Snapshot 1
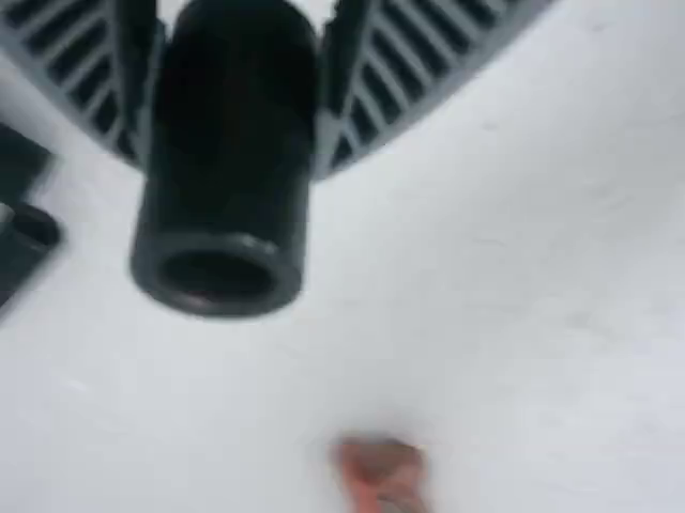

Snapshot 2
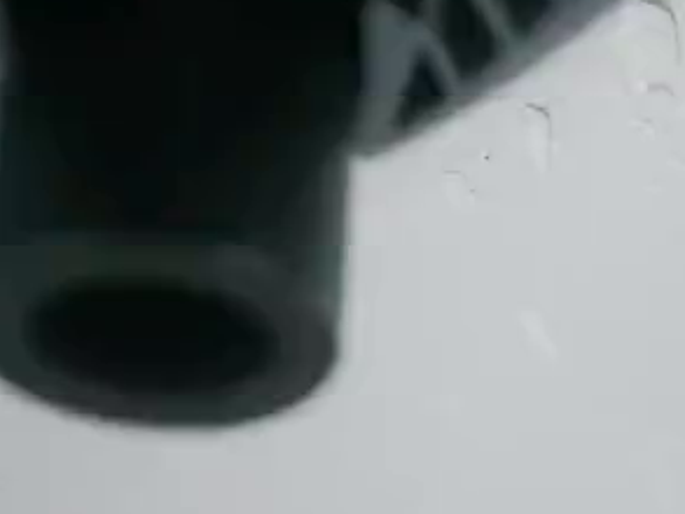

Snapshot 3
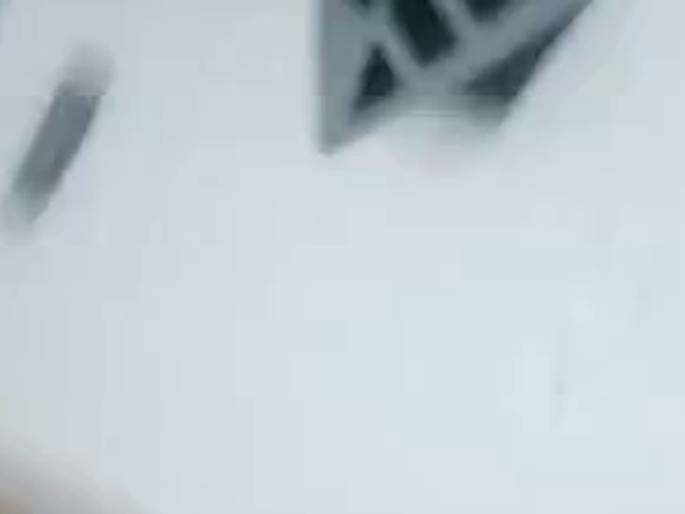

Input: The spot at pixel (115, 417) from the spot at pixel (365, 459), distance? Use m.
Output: I'd say 0.083 meters.
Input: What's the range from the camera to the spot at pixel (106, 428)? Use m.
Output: 0.350 meters.
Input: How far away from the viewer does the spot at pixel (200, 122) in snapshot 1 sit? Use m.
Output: About 0.103 meters.
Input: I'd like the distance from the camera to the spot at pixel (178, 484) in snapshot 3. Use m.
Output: 0.344 meters from the camera.
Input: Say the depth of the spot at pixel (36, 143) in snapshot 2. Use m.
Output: 0.065 meters or so.
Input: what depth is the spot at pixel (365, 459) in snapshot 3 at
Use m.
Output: 0.345 meters or so.
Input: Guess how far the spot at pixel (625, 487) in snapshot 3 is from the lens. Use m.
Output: Approximately 0.341 meters.
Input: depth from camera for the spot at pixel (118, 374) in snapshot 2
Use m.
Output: Its depth is about 0.072 meters.
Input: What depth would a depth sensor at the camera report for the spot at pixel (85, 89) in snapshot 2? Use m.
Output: About 0.065 meters.
